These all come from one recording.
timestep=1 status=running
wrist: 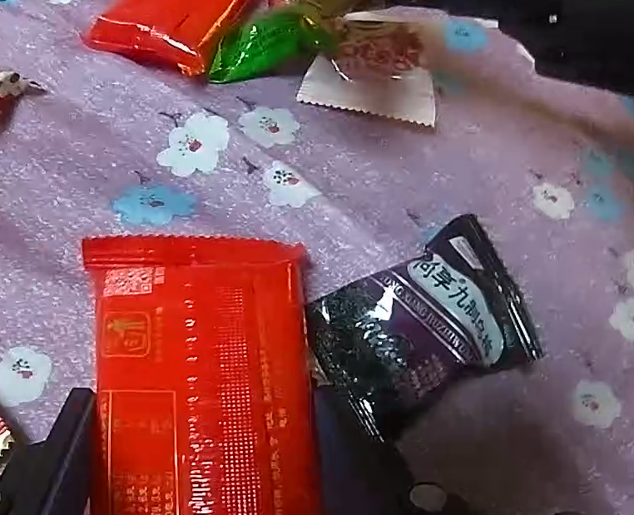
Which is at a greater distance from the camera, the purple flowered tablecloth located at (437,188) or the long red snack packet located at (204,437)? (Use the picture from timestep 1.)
The purple flowered tablecloth.

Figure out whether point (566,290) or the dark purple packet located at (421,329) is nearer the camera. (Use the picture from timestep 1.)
The dark purple packet located at (421,329).

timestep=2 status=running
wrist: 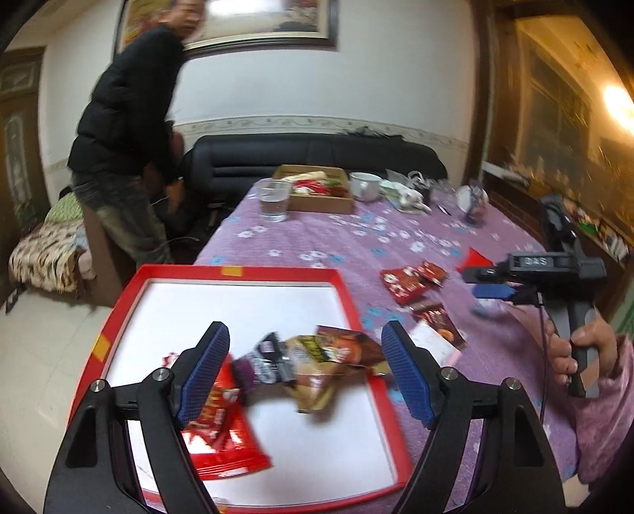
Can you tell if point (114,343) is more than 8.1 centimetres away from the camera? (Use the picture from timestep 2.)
Yes.

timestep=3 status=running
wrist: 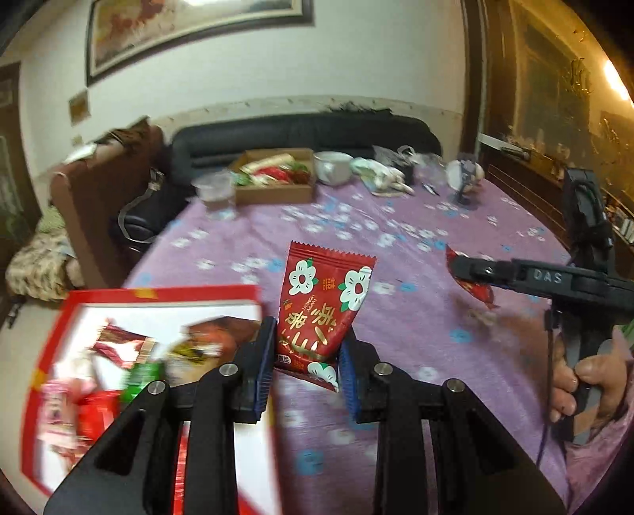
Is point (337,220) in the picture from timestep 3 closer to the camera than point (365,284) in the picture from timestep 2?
No.

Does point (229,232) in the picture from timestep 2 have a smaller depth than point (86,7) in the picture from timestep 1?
No.

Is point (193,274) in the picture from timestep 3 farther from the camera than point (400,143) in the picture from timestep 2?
No.

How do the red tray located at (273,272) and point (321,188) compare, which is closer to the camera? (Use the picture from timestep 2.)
The red tray located at (273,272).

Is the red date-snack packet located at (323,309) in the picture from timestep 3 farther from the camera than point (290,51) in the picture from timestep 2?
No.

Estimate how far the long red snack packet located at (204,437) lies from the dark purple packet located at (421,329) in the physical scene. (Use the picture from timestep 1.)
Approximately 5.9 centimetres.

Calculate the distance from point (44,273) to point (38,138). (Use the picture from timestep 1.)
Approximately 6.3 centimetres.

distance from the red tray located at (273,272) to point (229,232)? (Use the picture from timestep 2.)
Approximately 16.9 centimetres.

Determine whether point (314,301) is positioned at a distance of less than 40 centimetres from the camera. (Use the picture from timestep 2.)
Yes.

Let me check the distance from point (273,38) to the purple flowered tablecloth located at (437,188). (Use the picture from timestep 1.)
Approximately 8.7 centimetres.

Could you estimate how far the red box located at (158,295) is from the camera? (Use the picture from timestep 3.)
Approximately 23.7 centimetres.

